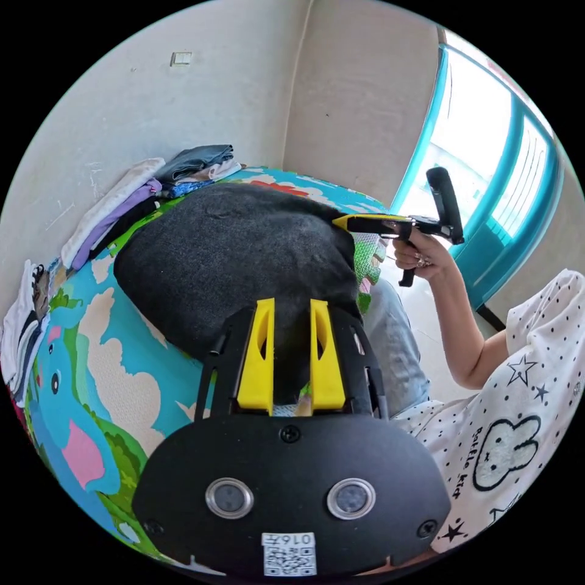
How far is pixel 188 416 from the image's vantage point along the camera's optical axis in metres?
0.157

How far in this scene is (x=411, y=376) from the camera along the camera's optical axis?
0.353 metres

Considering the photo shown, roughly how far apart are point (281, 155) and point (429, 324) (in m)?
2.027

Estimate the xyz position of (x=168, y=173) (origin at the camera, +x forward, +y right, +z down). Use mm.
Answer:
(401, -438, -429)

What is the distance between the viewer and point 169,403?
0.525 feet

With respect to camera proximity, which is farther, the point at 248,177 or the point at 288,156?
the point at 288,156

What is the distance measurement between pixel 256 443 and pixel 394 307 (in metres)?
0.461

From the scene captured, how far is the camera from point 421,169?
1.000 m

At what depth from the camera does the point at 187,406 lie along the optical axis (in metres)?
0.164

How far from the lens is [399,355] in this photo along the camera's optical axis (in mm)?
366

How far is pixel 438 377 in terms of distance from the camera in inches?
35.23

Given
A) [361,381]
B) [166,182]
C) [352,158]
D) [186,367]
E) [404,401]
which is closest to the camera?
[361,381]

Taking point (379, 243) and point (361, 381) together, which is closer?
point (361, 381)

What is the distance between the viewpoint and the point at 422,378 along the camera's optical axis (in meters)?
0.370

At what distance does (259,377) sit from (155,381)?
21.7 centimetres

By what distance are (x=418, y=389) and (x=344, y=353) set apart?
46.3cm

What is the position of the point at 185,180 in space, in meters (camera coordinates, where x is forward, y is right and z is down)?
(0.466, -0.403, -0.434)

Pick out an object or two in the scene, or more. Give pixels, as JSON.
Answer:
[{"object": "teal-framed glass door", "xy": [487, 158]}, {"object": "elephant", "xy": [67, 396]}]
